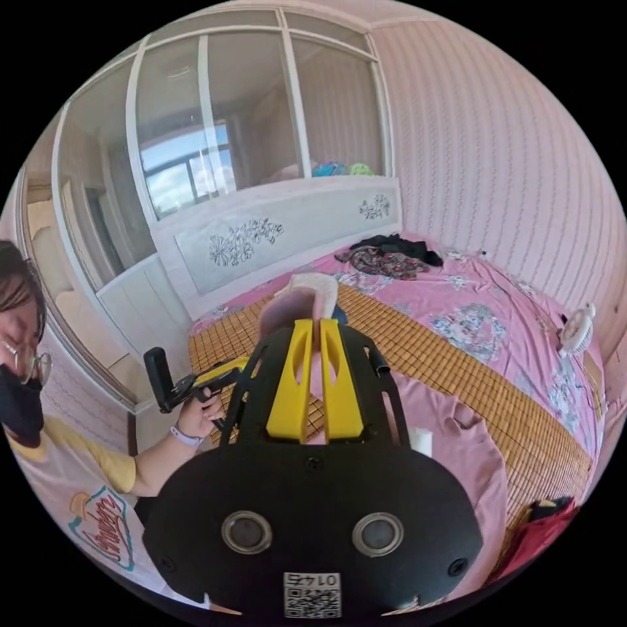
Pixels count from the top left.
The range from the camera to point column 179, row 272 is 74.8 cm.
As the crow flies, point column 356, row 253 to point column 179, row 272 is 103.1 cm.
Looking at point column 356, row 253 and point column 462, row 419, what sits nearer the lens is point column 462, row 419.
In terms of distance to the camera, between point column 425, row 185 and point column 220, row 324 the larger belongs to point column 425, row 185.
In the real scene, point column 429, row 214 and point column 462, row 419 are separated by 154.9 cm, point to point.
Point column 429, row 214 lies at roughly 122.4 cm from the camera.
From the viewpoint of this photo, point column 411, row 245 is 112.9 cm away.
